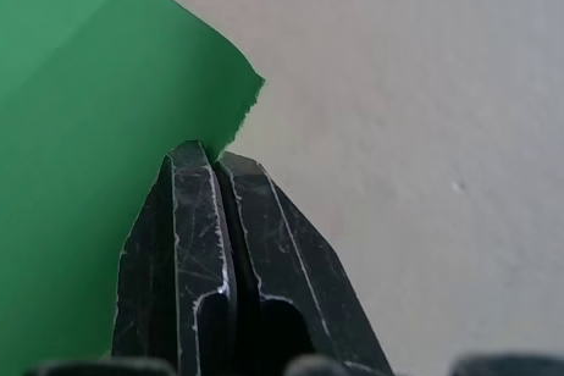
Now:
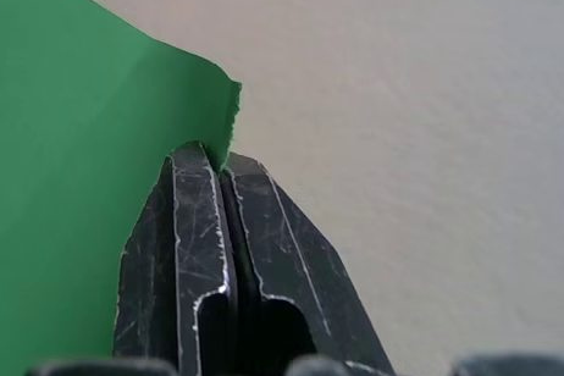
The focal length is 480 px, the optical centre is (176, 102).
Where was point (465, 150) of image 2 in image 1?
out of view
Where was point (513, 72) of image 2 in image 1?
out of view
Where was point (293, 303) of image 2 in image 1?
on the gripper
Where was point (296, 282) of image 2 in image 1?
on the gripper
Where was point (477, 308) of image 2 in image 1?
out of view
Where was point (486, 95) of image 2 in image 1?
out of view
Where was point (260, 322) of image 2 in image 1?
on the gripper
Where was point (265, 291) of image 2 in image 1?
on the gripper
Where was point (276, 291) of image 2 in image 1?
on the gripper
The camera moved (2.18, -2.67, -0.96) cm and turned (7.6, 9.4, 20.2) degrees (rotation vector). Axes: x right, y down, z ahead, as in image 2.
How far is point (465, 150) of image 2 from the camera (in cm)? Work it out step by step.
Same point in image 1: out of view, so can't triangulate
Depth by eye ~ 11.4 cm
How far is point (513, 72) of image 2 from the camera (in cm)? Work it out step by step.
Same point in image 1: out of view, so can't triangulate
Depth by eye ~ 11.9 cm
